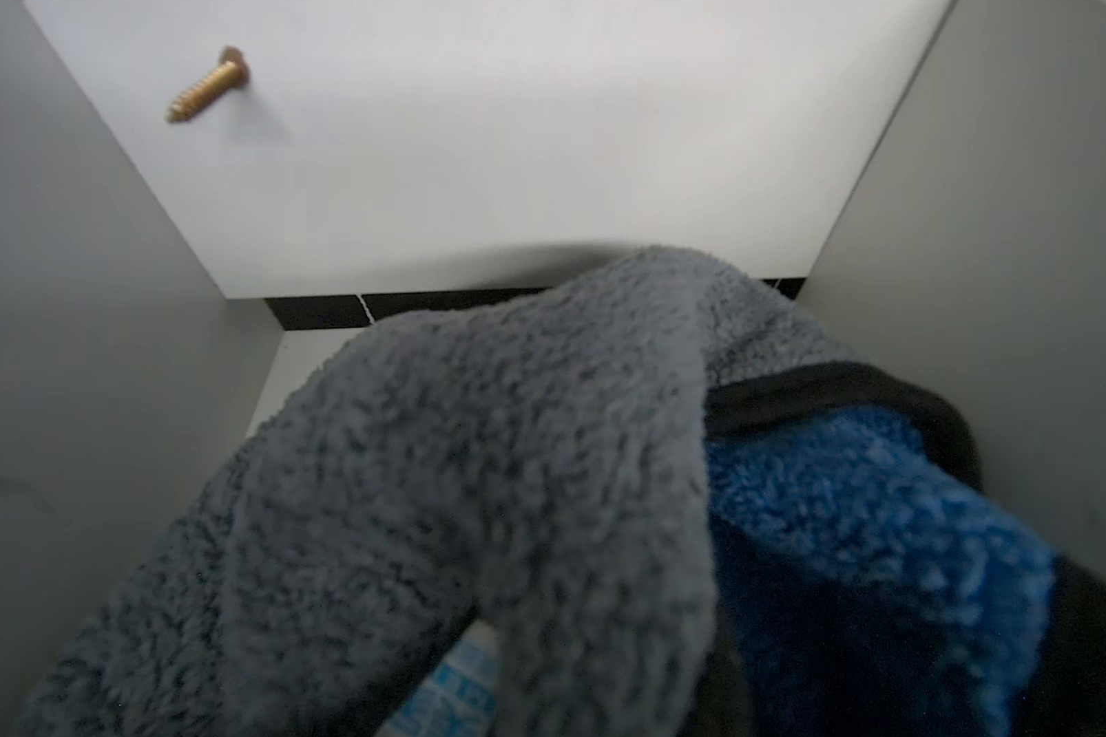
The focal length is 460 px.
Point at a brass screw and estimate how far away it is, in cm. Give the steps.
Pixel: (206, 87)
Endpoints: (180, 123), (244, 57)
Apparent span = √((244 − 180)² + (123 − 57)²) = 92 px
Real span ≈ 1.7 cm
Depth = focal length × real span ÷ apparent span = 460 × 1.7 ÷ 92 = 8.5 cm
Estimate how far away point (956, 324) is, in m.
0.10
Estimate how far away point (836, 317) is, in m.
0.13
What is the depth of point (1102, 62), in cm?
6.9
